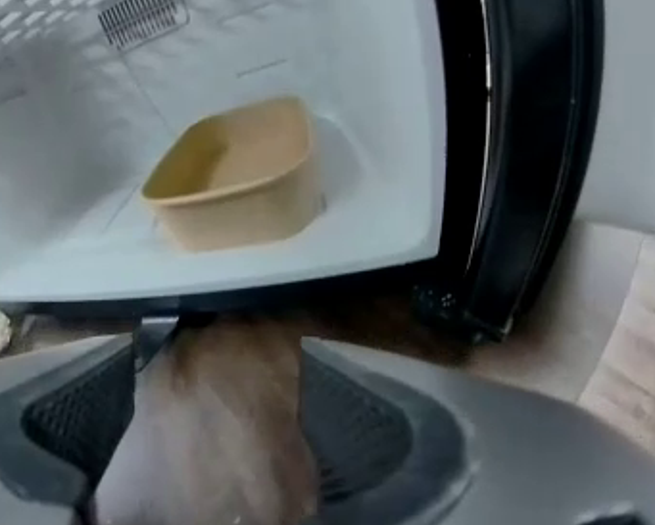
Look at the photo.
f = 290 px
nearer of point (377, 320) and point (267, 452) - Point (267, 452)
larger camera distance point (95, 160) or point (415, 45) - Point (95, 160)
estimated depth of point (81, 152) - 26.4 cm
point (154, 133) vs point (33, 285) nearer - Point (33, 285)
